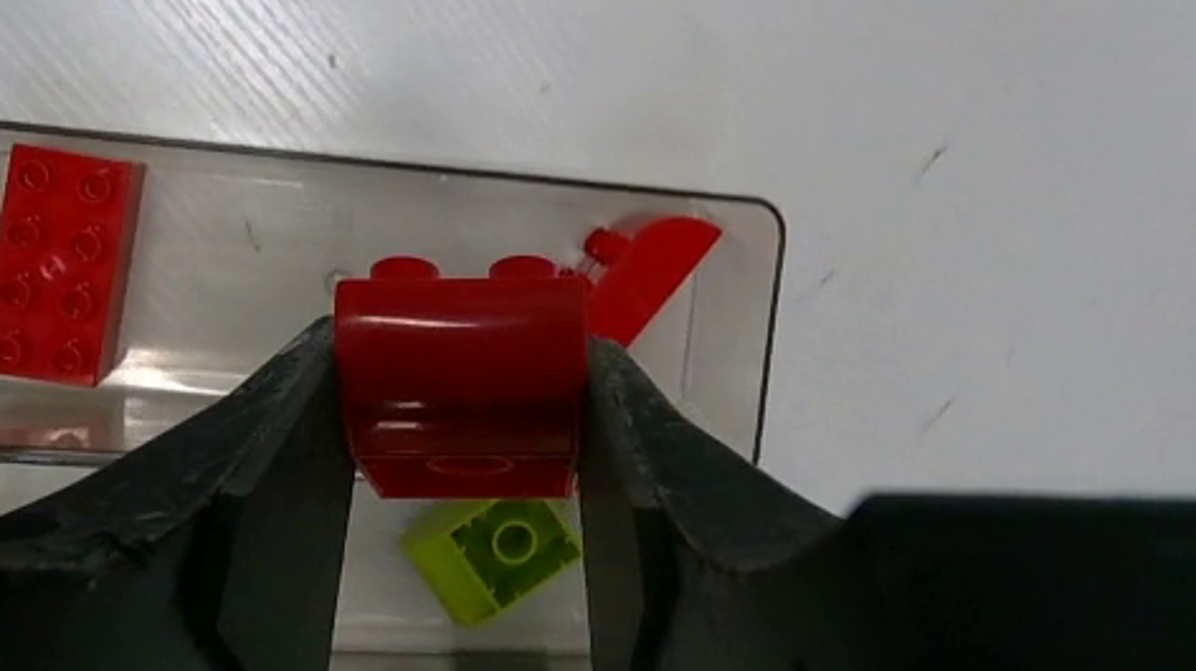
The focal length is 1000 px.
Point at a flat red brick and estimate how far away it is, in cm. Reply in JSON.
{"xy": [62, 264], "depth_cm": 27.1}
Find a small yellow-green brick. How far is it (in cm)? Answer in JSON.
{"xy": [495, 553], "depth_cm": 29.5}
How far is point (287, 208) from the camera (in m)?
0.300
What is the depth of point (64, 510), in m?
0.079
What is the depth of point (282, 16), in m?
0.296
